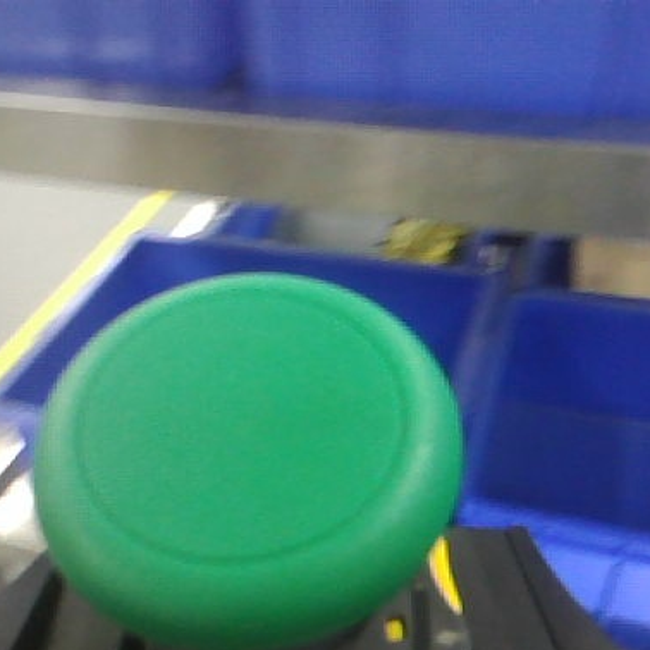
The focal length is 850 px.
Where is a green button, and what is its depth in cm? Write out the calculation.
Location: (250, 456)
Opposite edges: (39, 516), (456, 412)
Size in the image = √((456 − 39)² + (516 − 412)²) = 430 px
Actual size ≈ 4.1 cm
Depth = focal length × actual size / size in the image = 850 × 4.1 / 430 = 8.1 cm
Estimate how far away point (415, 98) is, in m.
0.526
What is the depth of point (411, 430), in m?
0.080
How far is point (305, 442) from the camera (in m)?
0.081
